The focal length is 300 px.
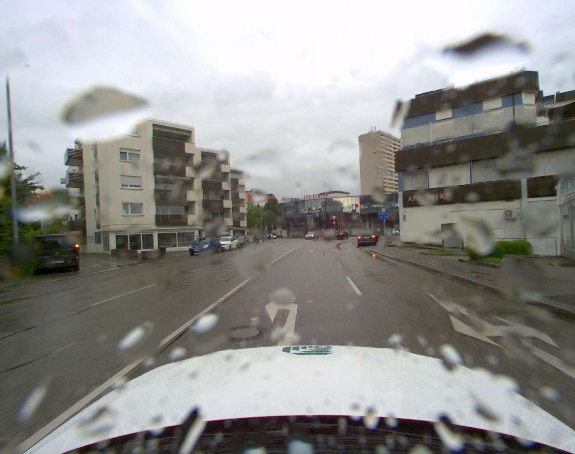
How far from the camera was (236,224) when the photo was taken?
6012 centimetres

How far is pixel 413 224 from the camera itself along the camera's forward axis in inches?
1147

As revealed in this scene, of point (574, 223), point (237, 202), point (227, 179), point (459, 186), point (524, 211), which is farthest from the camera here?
point (237, 202)

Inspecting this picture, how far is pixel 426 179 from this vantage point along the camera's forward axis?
93.1 ft

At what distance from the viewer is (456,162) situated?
2681 centimetres

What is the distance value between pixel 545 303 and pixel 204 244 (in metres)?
23.7

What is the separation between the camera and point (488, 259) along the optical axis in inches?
428

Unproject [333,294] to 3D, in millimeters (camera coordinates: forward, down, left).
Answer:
(7221, 1597, -1108)

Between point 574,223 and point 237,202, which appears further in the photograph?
point 237,202

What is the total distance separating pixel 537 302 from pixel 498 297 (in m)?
0.82

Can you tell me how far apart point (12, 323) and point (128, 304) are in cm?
199

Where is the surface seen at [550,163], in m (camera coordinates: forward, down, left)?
(22.87, -4.90, -20.65)

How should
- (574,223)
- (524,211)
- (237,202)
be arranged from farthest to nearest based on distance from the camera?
1. (237,202)
2. (524,211)
3. (574,223)

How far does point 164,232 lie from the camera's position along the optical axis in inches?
1335

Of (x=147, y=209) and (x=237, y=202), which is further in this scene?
(x=237, y=202)

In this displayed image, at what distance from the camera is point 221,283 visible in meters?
9.56

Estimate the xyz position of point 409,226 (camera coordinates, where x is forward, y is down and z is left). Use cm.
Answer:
(2934, -8, -1202)

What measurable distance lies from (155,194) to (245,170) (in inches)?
1195

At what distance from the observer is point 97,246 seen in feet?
118

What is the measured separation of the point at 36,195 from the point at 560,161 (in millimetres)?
43936

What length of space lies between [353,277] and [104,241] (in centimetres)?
3158

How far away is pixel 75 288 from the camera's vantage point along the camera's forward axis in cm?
1110

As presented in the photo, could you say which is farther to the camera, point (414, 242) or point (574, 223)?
point (414, 242)
